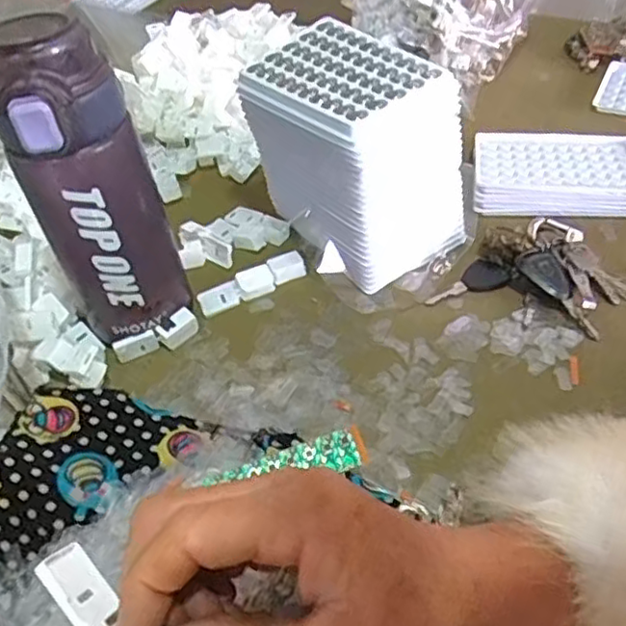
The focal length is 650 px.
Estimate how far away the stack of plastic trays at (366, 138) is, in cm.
47.0
